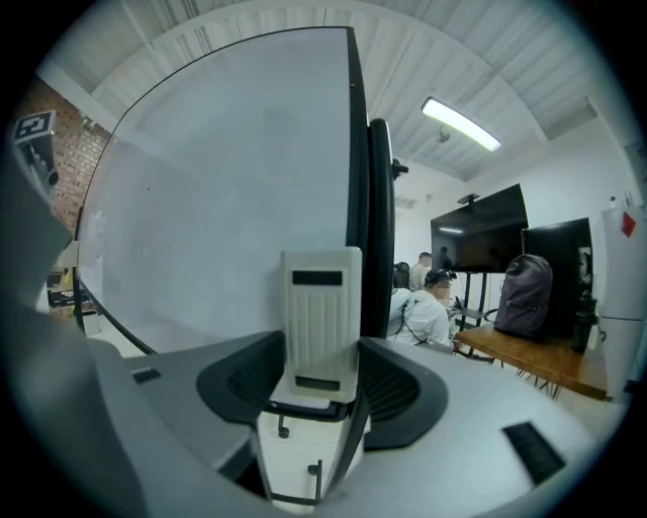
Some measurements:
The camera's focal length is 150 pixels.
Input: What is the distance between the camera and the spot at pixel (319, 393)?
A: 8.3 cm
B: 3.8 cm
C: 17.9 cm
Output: A
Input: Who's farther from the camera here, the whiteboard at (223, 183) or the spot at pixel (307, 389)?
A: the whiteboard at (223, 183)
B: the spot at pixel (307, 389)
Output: A
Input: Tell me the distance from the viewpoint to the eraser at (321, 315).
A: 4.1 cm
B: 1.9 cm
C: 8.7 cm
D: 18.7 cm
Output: C
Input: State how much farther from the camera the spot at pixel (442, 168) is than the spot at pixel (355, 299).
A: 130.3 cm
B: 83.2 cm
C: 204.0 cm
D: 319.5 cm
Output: C
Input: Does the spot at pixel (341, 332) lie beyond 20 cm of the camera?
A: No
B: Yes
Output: A
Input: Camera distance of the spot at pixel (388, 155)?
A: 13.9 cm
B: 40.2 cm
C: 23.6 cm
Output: A
